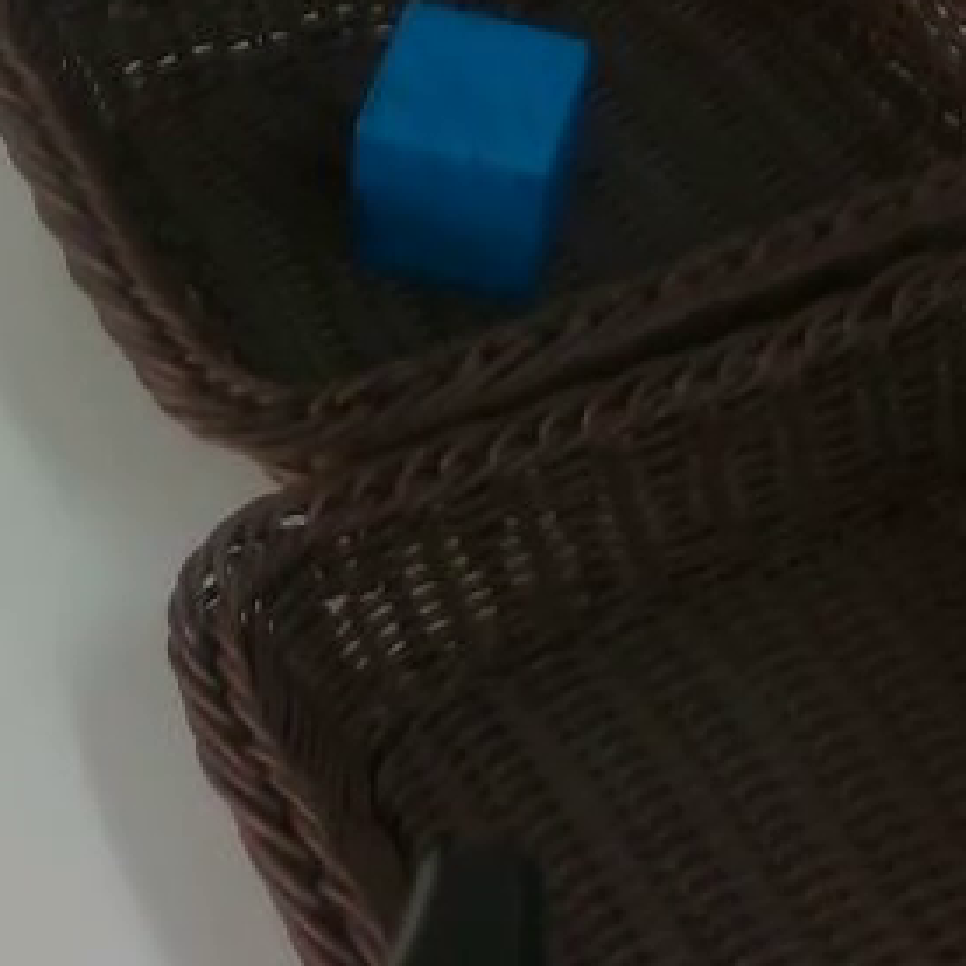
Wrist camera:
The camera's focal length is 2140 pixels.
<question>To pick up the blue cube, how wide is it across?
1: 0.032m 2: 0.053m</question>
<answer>2</answer>
